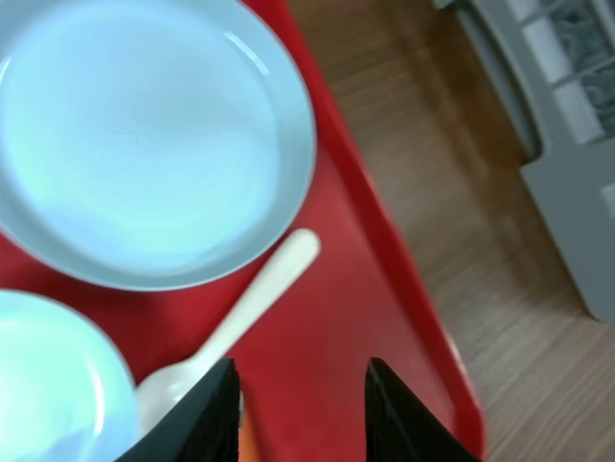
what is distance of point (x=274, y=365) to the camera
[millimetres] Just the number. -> 252
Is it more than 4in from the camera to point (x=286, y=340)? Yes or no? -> yes
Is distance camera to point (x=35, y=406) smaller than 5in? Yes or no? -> no
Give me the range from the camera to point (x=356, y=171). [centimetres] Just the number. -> 27.9
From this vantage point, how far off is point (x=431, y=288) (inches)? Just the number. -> 12.2
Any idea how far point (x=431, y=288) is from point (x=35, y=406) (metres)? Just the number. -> 0.254
